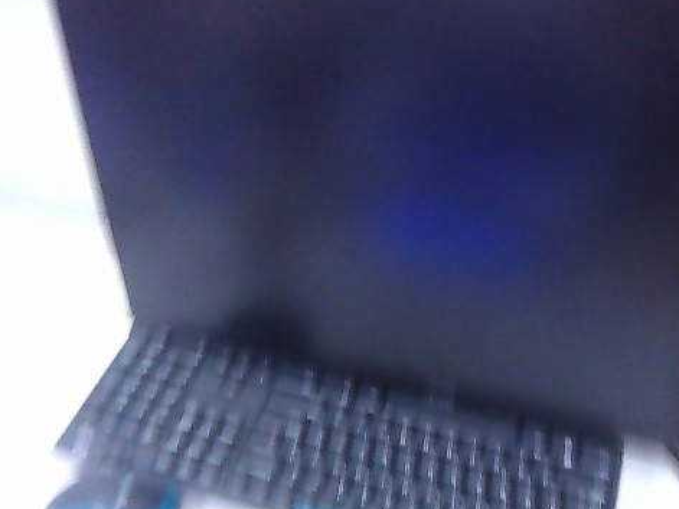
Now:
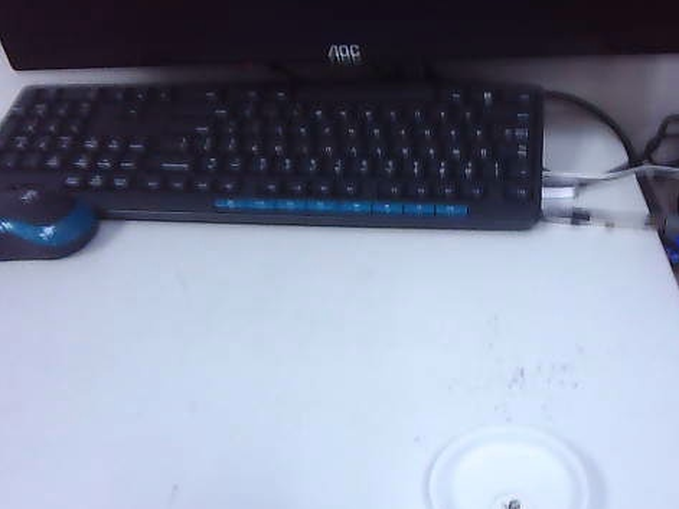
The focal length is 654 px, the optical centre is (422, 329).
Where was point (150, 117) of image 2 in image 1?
[245, 400]
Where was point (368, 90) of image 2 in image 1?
[452, 413]
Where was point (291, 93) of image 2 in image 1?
[381, 401]
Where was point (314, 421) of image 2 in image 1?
out of view
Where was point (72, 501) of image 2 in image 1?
out of view
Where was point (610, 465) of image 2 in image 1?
out of view
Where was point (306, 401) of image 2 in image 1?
out of view
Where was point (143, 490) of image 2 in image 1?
out of view
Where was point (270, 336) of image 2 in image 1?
out of view
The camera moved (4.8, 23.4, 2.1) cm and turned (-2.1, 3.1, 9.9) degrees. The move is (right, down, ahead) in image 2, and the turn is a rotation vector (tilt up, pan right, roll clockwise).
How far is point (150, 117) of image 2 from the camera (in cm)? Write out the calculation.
In image 1: (245, 400)
Lens distortion: small
Corrected for the turn = (245, 400) rotated by (2.1, -3.1, -9.9) degrees = (220, 410)
Parallax in y = 410 - 117 = 293 px
Pixels from centre = 410 - 329 = 81 px
Depth = (focal length * move down - pixels from centre * move ahead) / parallax = (654 * 23.4 - 81 * 2.1) / 293 = (15303.6 - 170.1) / 293 = 15133.5 / 293 = 51.7 cm
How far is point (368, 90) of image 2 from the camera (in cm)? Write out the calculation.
In image 1: (452, 413)
Lens distortion: small
Corrected for the turn = (452, 413) rotated by (2.1, -3.1, -9.9) degrees = (429, 385)
Parallax in y = 385 - 90 = 295 px
Pixels from centre = 385 - 329 = 56 px
Depth = (focal length * move down - pixels from centre * move ahead) / parallax = (654 * 23.4 - 56 * 2.1) / 295 = (15303.6 - 117.6) / 295 = 15186 / 295 = 51.5 cm
